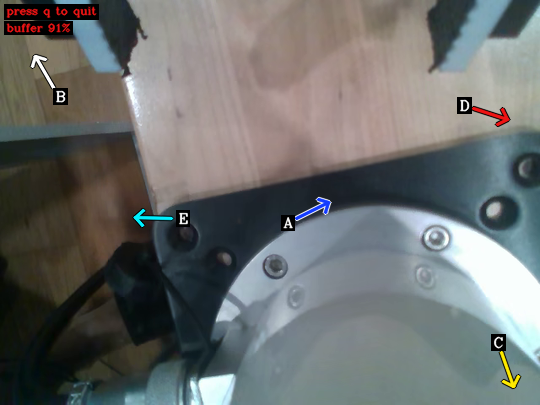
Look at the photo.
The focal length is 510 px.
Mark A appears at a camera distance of 16.7 cm.
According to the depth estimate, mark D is 17.6 cm from the camera.
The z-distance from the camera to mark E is 106.0 cm.
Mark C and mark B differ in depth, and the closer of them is mark C.
